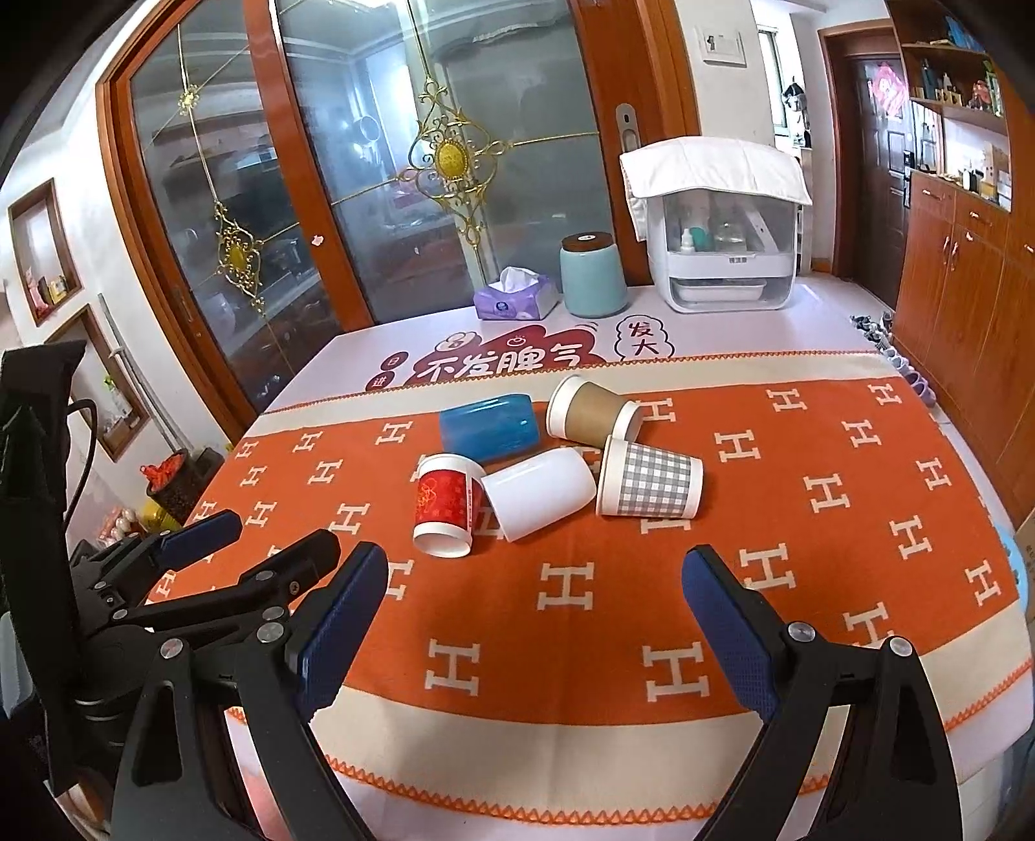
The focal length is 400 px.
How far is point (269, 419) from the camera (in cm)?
66.4
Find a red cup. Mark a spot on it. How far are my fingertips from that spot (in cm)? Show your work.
Where the fingertips would meet: at (537, 554), depth ~ 12.9 cm
Red cup: at (451, 491), depth ~ 35.0 cm
Ahead = object depth - fingertip depth = 35.0 - 12.9 = 22.1 cm
Right of the fingertips ~ -7.6 cm
Down from the fingertips ~ 0.6 cm
Total distance = sqrt(ahead**2 + right**2 + down**2) = sqrt(22.1**2 + (-7.6)**2 + 0.6**2) = 23.4 cm
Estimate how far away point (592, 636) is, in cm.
28.2
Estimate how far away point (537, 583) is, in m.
0.328
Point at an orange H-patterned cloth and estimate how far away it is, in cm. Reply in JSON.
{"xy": [544, 678], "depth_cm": 26.3}
